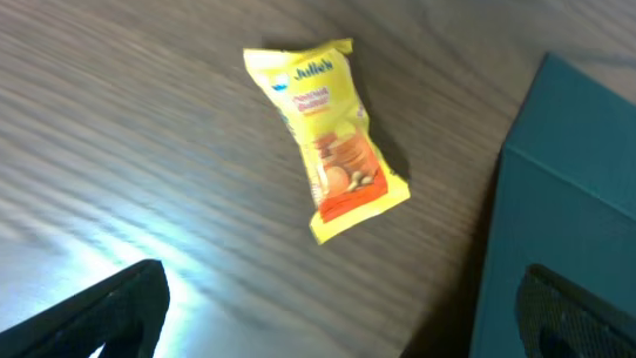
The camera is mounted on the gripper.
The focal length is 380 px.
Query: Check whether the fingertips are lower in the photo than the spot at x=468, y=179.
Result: Yes.
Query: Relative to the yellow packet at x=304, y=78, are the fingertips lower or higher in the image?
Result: Lower.
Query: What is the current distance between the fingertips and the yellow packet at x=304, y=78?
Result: 14.2 centimeters.
